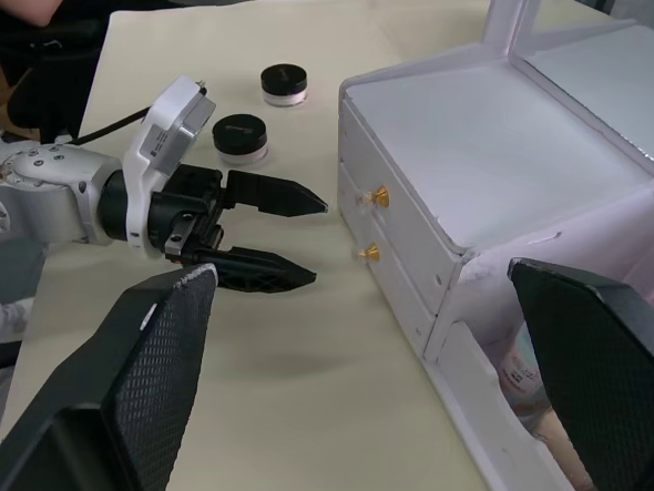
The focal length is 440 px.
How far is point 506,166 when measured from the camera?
24.2 centimetres

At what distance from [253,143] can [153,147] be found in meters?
0.175

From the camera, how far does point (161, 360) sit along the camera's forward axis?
0.230 feet

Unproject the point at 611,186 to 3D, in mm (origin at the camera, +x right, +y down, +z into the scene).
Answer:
(150, -31, 229)

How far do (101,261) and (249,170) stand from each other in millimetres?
156

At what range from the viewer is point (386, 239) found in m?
0.294

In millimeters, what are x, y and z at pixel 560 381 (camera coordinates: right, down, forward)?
(44, 26, 83)

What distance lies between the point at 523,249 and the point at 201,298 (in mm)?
189

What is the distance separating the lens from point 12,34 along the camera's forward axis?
827mm

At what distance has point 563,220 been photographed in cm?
22.6

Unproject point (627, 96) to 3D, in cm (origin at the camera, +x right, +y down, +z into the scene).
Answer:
(19.2, -9.5, 27.6)

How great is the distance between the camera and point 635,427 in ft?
0.212

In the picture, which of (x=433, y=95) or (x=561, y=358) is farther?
(x=433, y=95)

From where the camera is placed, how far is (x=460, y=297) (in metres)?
0.238

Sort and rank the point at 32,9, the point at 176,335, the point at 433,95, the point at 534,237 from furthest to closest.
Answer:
the point at 32,9 > the point at 433,95 > the point at 534,237 > the point at 176,335

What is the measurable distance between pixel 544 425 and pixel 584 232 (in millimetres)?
105

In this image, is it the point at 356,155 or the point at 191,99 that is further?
the point at 356,155

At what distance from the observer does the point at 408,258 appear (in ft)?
0.885

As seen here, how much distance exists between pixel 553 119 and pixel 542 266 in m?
0.224

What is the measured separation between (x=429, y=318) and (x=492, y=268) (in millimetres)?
55

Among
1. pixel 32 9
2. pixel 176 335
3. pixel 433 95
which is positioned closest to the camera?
pixel 176 335

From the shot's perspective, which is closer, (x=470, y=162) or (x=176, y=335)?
(x=176, y=335)

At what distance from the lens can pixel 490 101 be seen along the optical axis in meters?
0.288
